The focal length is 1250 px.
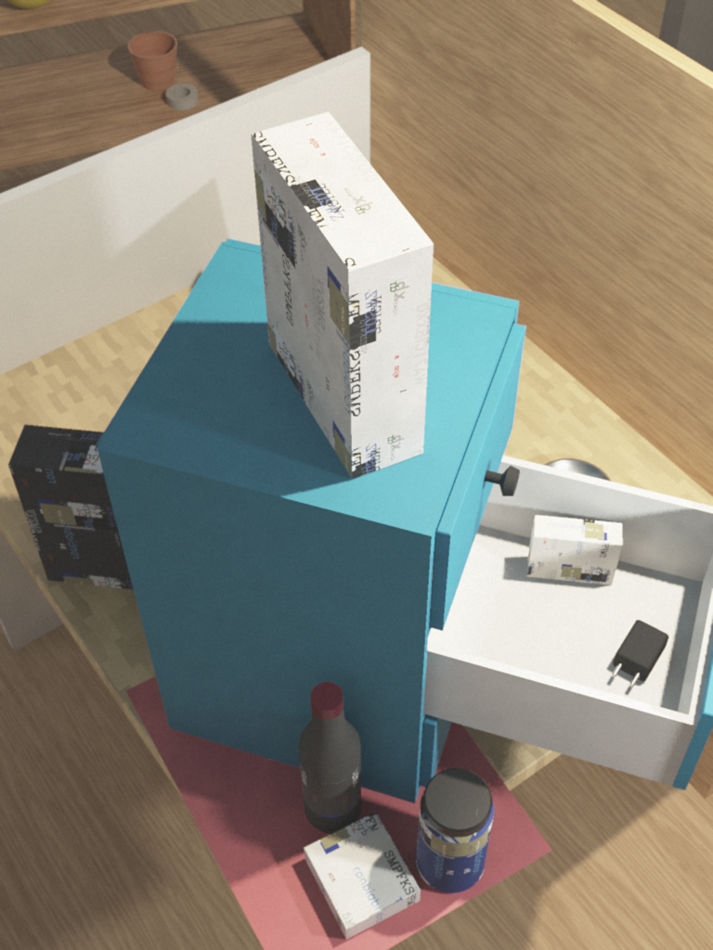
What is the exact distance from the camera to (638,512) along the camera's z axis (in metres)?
1.24

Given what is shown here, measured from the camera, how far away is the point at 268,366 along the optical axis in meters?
1.07

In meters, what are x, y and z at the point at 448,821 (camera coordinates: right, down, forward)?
(0.085, 0.318, 1.148)

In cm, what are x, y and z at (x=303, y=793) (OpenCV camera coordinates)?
(-5.4, 32.5, 127.4)

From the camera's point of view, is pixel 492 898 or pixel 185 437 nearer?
pixel 185 437

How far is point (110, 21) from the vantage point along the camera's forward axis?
11.219 feet

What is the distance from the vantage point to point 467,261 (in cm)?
179.8

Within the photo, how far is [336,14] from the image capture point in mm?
2271

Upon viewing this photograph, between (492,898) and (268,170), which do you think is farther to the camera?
(492,898)

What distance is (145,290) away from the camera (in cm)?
178.8

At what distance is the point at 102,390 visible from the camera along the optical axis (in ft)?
5.59

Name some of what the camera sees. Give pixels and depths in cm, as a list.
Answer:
- box (361, 875): 123.8 cm
- charger (640, 651): 120.9 cm

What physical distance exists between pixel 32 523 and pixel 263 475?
0.51 m

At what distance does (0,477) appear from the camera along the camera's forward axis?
160.7 cm

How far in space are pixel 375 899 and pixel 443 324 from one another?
1.849 ft

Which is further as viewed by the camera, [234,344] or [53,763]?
[53,763]

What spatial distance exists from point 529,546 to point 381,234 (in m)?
0.54

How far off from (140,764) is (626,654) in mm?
1042
